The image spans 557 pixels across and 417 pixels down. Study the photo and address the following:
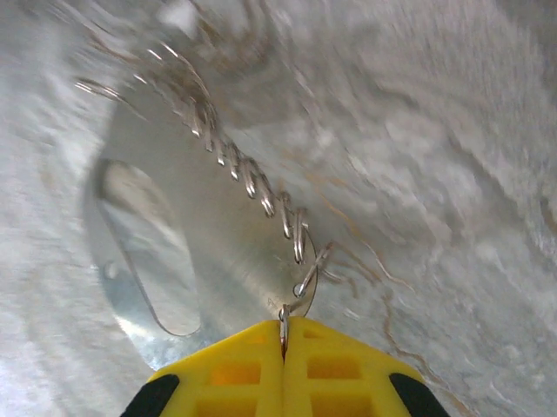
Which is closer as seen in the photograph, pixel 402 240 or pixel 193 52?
pixel 402 240

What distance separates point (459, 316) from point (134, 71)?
0.19 metres

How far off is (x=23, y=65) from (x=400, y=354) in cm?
25.2

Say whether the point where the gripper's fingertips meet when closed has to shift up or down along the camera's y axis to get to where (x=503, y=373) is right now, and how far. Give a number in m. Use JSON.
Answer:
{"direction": "down", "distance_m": 0.025}

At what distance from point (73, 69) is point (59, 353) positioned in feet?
0.50

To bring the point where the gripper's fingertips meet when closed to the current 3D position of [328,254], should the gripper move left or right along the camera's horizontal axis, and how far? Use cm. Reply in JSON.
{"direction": "right", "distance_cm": 2.0}

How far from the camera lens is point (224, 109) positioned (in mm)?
164

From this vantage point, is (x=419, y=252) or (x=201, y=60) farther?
(x=201, y=60)

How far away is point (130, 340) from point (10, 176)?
0.12 metres

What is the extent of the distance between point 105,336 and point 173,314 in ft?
0.12

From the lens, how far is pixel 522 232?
0.421 feet

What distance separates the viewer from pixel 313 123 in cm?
15.3

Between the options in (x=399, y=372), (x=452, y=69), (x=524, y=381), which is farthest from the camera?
(x=452, y=69)

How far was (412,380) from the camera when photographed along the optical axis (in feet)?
0.20

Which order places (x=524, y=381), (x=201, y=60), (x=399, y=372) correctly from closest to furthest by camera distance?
(x=399, y=372)
(x=524, y=381)
(x=201, y=60)

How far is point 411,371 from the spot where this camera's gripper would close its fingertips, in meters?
0.04

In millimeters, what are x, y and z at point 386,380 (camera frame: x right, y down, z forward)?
(20, 31, 62)

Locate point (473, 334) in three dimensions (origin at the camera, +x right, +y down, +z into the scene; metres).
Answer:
(0.073, 0.048, 0.127)

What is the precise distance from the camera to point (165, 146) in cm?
16.9

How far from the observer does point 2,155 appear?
0.19 meters

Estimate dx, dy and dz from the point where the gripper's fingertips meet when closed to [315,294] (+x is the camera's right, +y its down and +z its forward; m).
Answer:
(0.014, 0.001, 0.049)

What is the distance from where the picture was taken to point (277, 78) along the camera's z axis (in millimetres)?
160

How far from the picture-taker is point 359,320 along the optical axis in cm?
13.7

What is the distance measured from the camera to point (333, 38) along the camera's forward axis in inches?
6.16

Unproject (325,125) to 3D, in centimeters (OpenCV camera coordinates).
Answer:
(2.0, -3.7, 15.2)

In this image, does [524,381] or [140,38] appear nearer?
[524,381]

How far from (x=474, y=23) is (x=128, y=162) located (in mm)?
172
